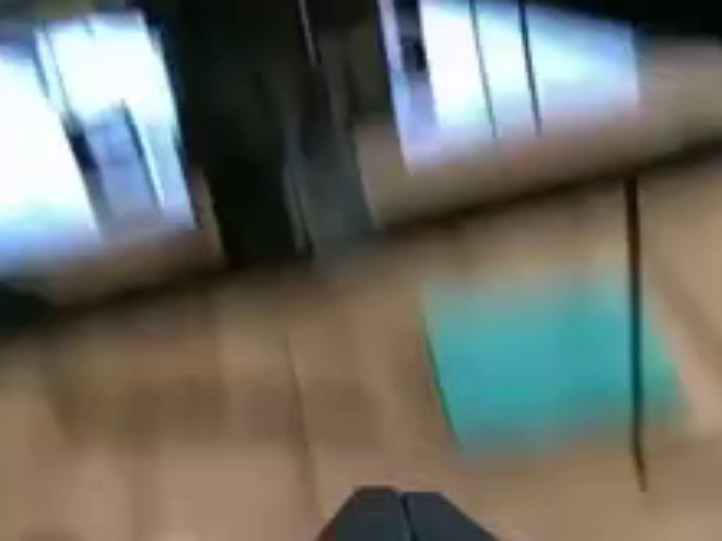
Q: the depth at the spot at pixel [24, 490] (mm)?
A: About 601 mm from the camera.
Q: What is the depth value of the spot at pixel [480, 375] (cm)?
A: I'd estimate 60.5 cm.
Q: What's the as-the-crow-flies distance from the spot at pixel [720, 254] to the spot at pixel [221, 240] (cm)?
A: Just about 32.9 cm.
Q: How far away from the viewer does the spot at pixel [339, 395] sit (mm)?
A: Approximately 627 mm.
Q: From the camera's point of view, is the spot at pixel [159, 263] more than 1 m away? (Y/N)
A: N.
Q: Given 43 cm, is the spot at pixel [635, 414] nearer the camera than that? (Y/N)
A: N.
